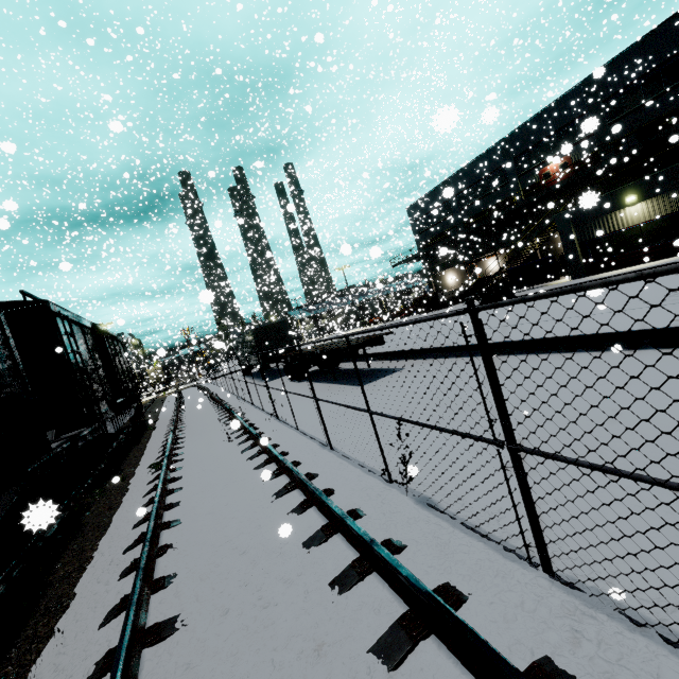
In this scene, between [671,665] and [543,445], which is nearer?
[671,665]

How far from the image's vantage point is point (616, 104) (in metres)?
26.3

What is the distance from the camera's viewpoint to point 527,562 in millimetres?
2646

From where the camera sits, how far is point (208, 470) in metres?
7.18

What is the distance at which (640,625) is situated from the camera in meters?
1.98

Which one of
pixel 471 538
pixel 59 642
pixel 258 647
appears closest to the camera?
pixel 258 647

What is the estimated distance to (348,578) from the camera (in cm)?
296

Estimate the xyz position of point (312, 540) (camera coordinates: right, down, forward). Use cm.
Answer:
(-29, 217, 367)

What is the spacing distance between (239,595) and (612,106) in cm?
3832

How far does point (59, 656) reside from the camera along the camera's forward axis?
326 centimetres

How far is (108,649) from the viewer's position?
2.87 metres

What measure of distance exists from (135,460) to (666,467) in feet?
40.3

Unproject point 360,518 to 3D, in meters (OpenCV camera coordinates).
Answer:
(0.23, 1.99, 3.78)

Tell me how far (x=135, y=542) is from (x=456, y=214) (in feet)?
147

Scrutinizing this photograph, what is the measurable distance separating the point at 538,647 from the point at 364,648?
1.10m

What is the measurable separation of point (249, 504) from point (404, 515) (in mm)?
2544

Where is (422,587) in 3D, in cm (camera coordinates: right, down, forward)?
(59, 175, 240)

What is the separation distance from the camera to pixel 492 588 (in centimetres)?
246

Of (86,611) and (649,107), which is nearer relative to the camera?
(86,611)

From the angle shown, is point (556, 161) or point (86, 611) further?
point (556, 161)

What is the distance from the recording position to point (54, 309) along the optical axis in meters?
9.05

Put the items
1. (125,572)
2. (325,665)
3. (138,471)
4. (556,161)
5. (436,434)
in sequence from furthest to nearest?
(138,471) → (556,161) → (436,434) → (125,572) → (325,665)

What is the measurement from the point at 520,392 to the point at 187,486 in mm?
7137
